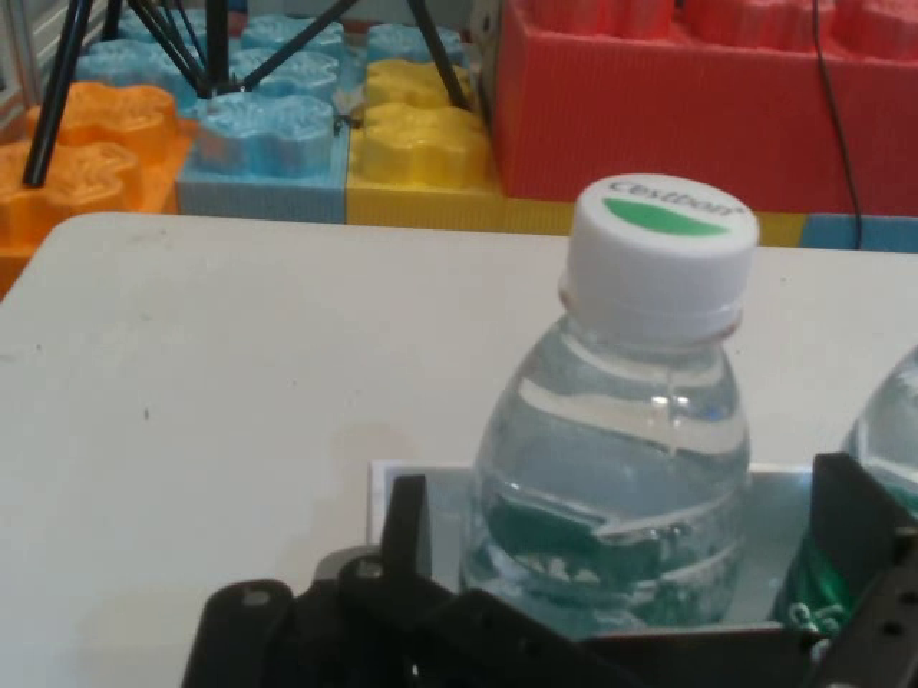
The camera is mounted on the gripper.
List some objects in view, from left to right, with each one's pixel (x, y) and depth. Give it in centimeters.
blue plastic building block: [119, 62], 91.0 cm
blue plastic building block: [131, 26], 105.8 cm
black metal tripod: [210, 76], 86.0 cm
blue plastic building block: [254, 155], 79.5 cm
blue plastic building block: [264, 30], 105.1 cm
blue plastic building block: [314, 73], 93.3 cm
blue plastic building block: [383, 40], 106.7 cm
yellow plastic building block: [410, 165], 80.9 cm
yellow plastic building block: [418, 85], 94.1 cm
yellow plastic building block: [521, 215], 82.7 cm
clear plastic water bottle: [611, 466], 16.1 cm
red plastic building block: [753, 123], 79.7 cm
yellow plastic building block: [776, 228], 86.1 cm
blue plastic building block: [831, 231], 86.7 cm
clear plastic water bottle: [884, 437], 20.1 cm

